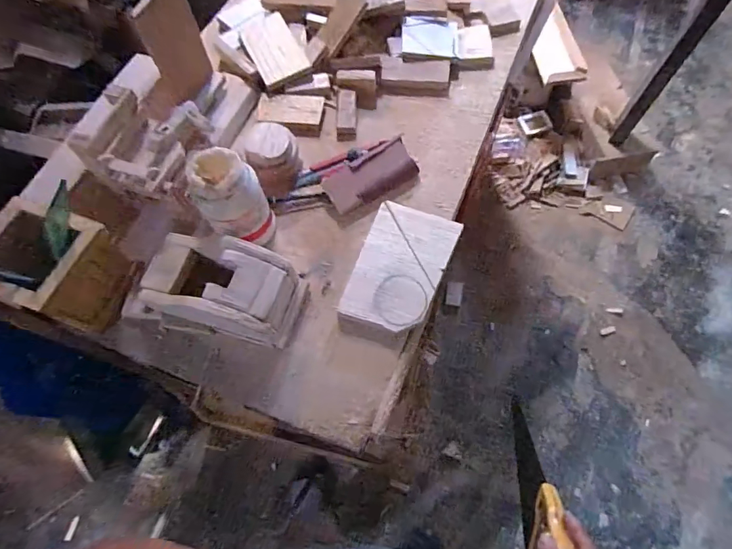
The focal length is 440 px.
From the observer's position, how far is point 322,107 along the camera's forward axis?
26.97 inches

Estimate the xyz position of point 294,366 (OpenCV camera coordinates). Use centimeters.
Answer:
(-8.6, 11.2, 54.2)

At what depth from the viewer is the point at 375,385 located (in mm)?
532

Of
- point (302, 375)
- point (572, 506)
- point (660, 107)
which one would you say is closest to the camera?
point (302, 375)

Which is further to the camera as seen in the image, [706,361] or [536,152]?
[536,152]

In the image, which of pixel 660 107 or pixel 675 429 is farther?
pixel 660 107

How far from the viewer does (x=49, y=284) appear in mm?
483

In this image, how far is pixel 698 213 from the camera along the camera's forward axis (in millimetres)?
1589

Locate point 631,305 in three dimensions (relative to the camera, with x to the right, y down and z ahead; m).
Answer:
(0.947, 0.111, 1.492)

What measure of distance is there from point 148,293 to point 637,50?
7.702 ft

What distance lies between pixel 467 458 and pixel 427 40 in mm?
1158

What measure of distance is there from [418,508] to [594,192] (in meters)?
1.297

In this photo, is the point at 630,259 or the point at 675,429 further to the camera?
the point at 630,259

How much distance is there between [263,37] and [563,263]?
1304mm

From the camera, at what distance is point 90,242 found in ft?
1.673

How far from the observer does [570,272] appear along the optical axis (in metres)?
1.579

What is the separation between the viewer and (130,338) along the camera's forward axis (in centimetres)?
57.4

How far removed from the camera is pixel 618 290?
1523 mm

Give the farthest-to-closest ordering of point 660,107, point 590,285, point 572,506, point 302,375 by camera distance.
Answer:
point 660,107 → point 590,285 → point 572,506 → point 302,375

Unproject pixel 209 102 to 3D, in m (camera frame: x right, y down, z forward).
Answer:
(-0.231, -0.257, 0.674)

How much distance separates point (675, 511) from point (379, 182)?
1.370 m

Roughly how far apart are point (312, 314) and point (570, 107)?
1564 mm

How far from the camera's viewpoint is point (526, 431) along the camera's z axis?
1.371 meters
